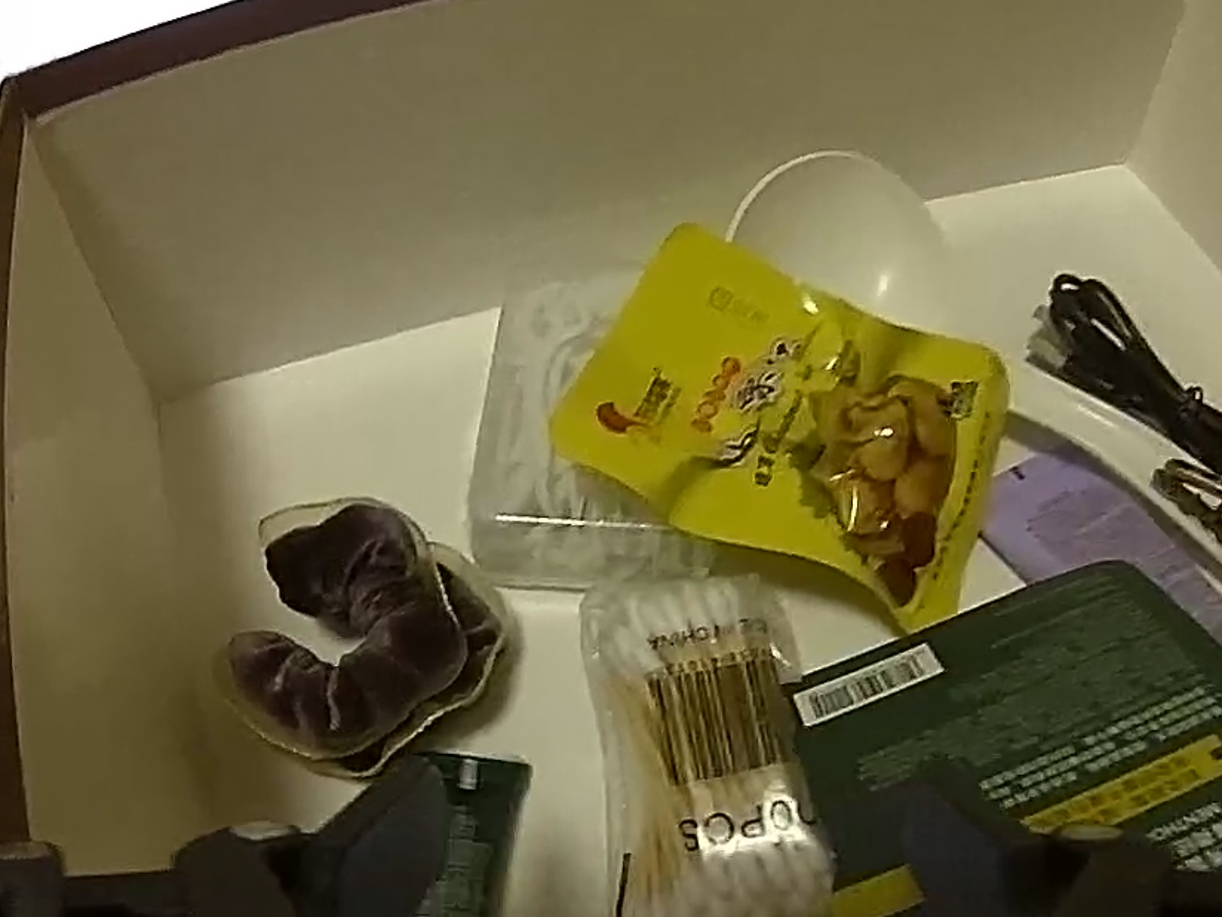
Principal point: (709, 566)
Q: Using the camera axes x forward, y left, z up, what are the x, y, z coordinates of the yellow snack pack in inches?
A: (9.8, -1.0, 0.7)
